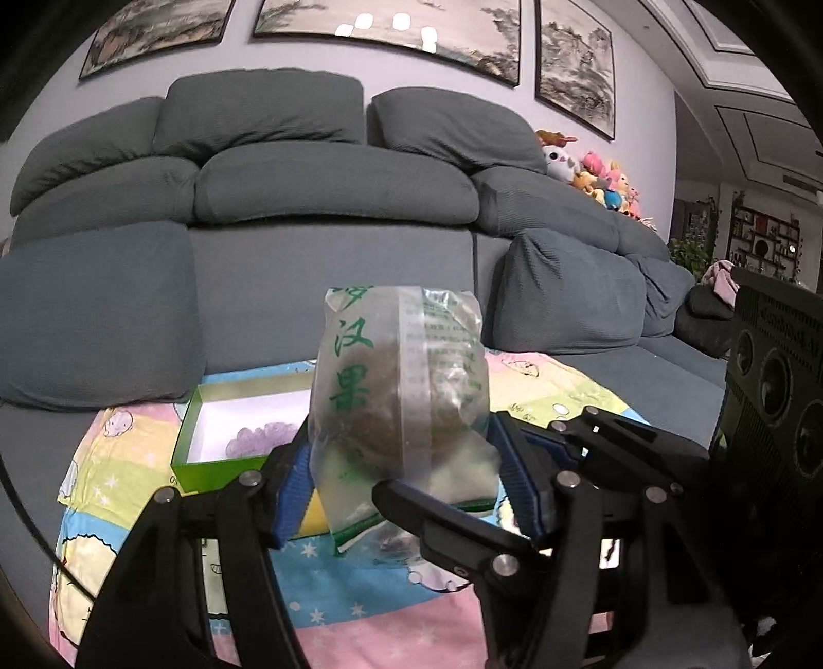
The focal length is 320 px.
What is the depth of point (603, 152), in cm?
111.7
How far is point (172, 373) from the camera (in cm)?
41.5
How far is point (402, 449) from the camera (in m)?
0.092
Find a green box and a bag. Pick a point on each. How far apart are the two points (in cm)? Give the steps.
Green box: pixel (226, 463), depth ≈ 26.2 cm
Bag: pixel (398, 406), depth ≈ 9.3 cm
Gap in the image plane ≈ 21.4 cm
Depth gap = 26.2 - 9.3 = 16.9 cm
Total distance = √(gap in the image plane² + depth gap²) = √(21.4² + 16.9²) = 27.3 cm
